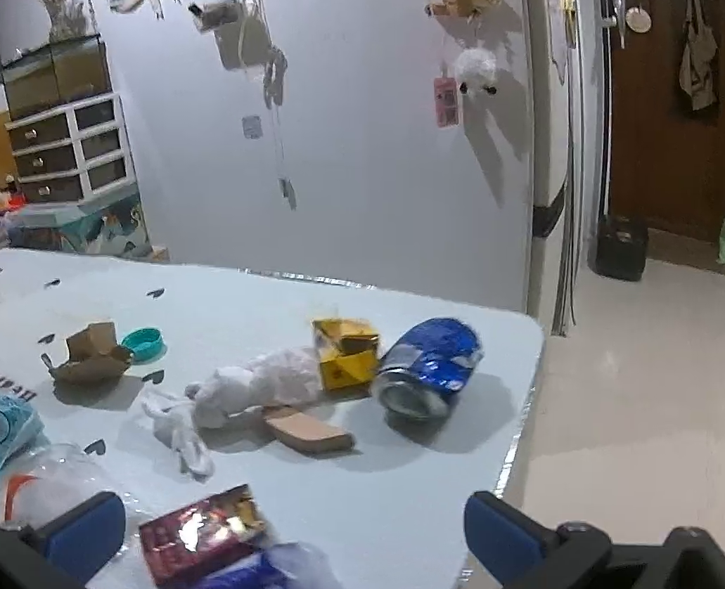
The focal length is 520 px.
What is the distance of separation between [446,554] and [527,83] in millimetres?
897

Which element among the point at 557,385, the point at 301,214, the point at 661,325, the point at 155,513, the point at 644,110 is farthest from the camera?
the point at 644,110

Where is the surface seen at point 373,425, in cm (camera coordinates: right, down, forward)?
(1.1, 11.2, 44.2)

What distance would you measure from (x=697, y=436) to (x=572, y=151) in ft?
3.151

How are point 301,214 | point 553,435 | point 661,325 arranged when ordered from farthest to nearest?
point 661,325, point 553,435, point 301,214

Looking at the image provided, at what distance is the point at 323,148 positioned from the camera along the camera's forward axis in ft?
3.919

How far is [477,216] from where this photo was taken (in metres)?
1.112

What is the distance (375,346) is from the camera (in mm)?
489

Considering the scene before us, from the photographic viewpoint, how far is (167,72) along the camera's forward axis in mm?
1271

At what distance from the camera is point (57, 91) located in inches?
47.24

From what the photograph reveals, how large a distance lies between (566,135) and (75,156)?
1.329 m

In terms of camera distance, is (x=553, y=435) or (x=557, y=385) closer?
(x=553, y=435)

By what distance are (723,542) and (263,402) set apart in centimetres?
130.1

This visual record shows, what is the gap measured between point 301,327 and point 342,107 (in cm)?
69.7

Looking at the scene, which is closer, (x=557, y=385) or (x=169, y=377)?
(x=169, y=377)

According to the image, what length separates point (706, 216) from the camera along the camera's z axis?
8.462 ft

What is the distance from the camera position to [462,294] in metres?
1.211

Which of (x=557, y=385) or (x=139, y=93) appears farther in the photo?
(x=557, y=385)

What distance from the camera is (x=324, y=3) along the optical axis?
1022 millimetres

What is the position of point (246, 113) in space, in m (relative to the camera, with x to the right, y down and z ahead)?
(-0.276, -0.459, 1.236)

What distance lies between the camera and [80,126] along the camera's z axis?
1266mm

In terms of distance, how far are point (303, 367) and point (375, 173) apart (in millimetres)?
791

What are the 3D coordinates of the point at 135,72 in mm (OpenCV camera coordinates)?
(-623, -660, 1311)
